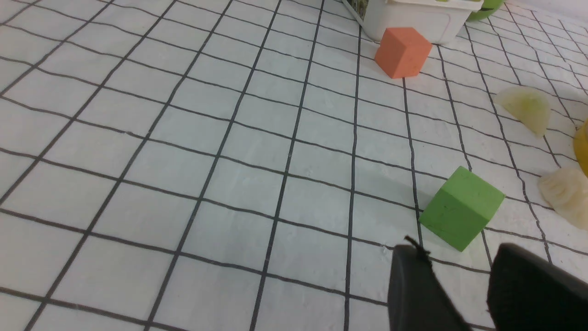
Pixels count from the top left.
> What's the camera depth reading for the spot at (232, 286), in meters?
0.224
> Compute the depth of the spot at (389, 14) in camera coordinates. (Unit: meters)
0.432
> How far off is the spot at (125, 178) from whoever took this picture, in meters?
0.258
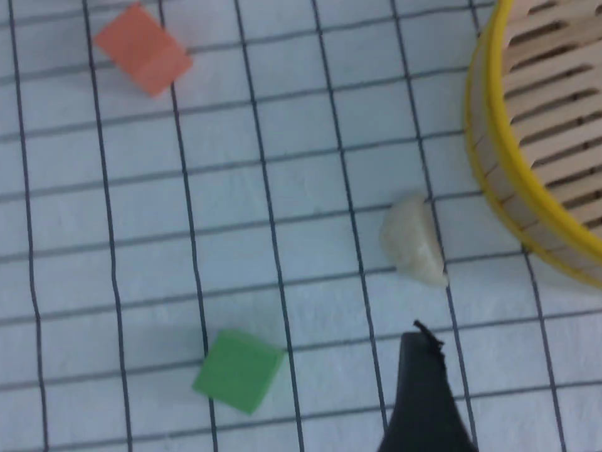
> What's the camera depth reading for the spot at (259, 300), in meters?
0.329
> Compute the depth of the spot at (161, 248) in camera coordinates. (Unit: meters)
0.341
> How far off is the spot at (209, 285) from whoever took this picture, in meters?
0.334
